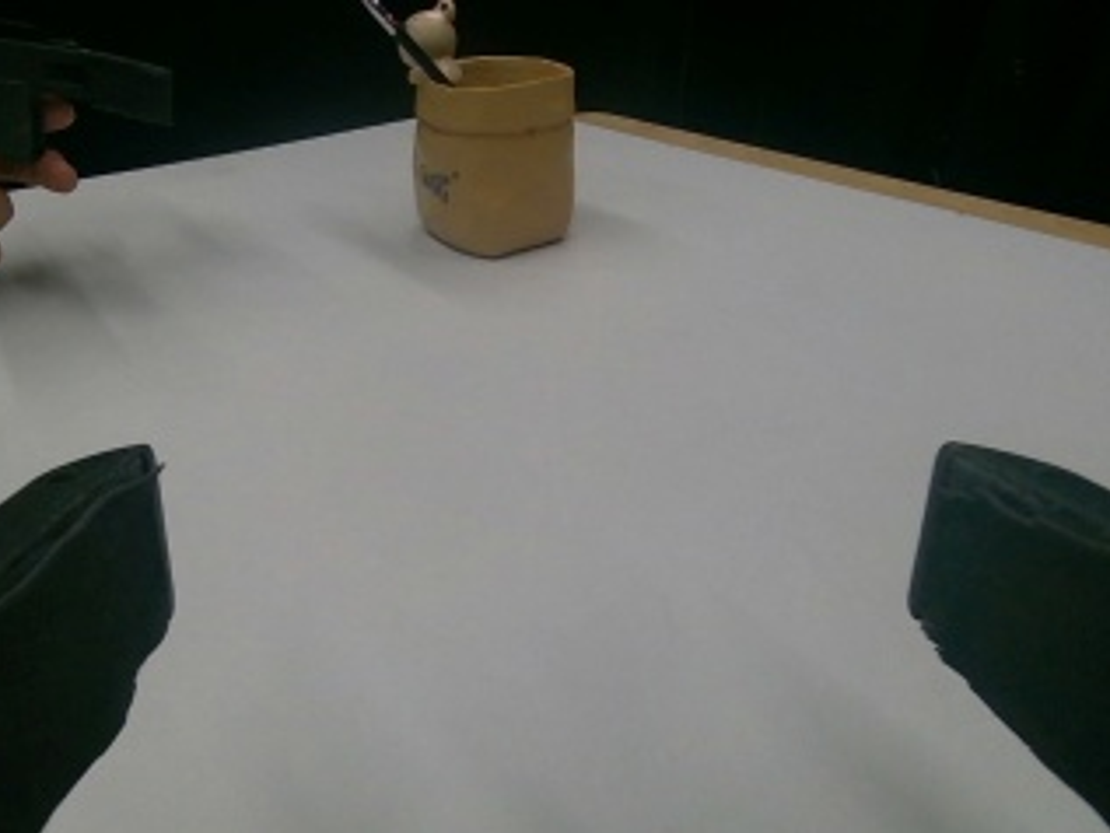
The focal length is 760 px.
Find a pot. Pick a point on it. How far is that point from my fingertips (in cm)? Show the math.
Where the fingertips would meet: pixel (528, 464), depth ≈ 11.2 cm
Pot: pixel (491, 155), depth ≈ 33.7 cm
Ahead = object depth − fingertip depth = 33.7 − 11.2 = 22.5 cm
Right of the fingertips ≈ 0.2 cm
Down from the fingertips ≈ -12.3 cm
Distance = √(ahead² + right² + down²) = √(22.5² + 0.2² + (-12.3)²) = 25.6 cm
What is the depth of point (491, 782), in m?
0.143
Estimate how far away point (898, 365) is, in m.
0.266
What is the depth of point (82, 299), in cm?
34.4
